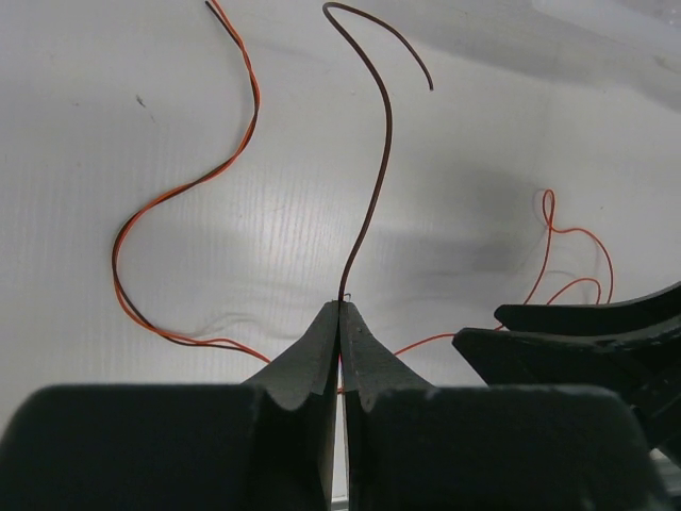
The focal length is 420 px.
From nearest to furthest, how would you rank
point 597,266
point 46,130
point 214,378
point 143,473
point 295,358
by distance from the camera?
point 143,473
point 295,358
point 46,130
point 214,378
point 597,266

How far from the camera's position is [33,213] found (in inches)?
9.40

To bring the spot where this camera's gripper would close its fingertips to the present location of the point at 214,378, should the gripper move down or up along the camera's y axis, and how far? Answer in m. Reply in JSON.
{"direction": "down", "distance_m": 0.058}

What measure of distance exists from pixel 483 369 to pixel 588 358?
5.7cm

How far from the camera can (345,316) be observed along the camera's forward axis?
0.123m

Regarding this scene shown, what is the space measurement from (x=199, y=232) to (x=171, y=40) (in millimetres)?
117

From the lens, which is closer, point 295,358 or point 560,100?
point 295,358

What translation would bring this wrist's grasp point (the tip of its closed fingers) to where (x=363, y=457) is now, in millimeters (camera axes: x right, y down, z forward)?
(6, 6, -100)

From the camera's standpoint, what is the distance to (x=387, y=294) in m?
0.315

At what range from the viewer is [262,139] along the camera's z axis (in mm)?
271

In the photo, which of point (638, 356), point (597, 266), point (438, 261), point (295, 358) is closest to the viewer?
point (295, 358)

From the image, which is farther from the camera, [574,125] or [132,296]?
[574,125]

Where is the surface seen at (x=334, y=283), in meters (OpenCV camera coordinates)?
(0.005, 0.011, 0.301)

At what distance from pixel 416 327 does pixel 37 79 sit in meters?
0.293

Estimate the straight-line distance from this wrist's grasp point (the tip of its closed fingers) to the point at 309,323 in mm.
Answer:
152

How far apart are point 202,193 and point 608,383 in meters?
0.245

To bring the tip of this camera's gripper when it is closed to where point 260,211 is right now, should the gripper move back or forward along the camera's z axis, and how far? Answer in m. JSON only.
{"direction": "forward", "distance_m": 0.128}

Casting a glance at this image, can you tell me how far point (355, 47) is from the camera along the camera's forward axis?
0.278 meters

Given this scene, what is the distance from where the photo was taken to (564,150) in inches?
13.31

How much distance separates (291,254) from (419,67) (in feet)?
0.538

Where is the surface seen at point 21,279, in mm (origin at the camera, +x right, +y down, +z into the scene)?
(-177, 6, 242)

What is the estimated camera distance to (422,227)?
31.5cm

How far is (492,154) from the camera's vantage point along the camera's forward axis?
32.1cm

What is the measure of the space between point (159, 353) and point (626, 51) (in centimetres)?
44.2

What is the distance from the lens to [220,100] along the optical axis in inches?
10.23

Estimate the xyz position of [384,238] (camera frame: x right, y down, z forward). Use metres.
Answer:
(0.042, -0.022, 0.307)

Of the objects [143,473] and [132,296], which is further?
[132,296]
